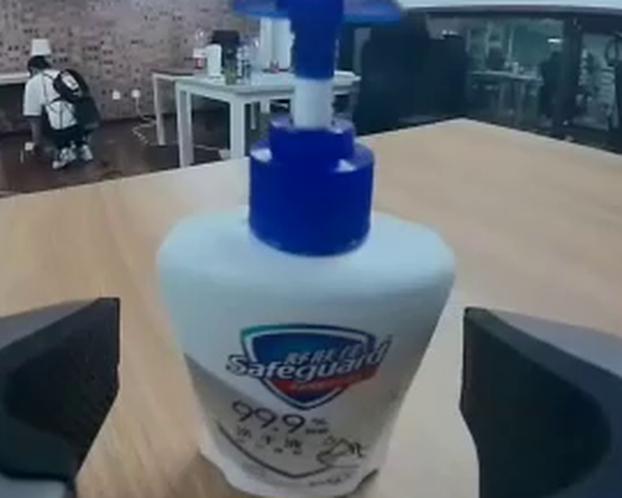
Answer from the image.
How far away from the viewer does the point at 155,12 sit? 114.0 in
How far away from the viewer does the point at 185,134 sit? 78.5 in
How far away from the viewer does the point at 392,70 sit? 52.9 in
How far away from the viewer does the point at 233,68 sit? 54.2 in
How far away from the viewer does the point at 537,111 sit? 75.3 in
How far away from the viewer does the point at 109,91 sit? 121.9 in
